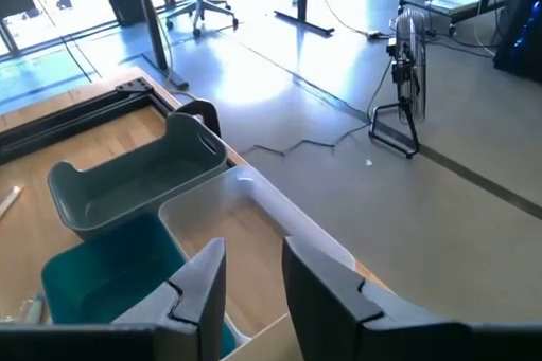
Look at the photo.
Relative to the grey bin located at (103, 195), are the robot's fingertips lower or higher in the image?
In the image, the robot's fingertips appear lower than the grey bin located at (103, 195).
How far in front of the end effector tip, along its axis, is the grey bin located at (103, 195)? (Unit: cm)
Close to 35.8 cm.
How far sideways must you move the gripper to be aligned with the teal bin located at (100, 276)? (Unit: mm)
Close to 154 mm left.
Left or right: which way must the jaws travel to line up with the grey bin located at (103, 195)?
Left, I think.
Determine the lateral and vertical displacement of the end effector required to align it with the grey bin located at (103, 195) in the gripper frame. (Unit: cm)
Shift 18.6 cm left and 12.3 cm down.
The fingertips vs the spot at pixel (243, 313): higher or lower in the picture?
In the picture, the fingertips appear higher than the spot at pixel (243, 313).
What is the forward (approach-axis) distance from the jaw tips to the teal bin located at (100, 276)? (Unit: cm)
Approx. 23.3 cm.
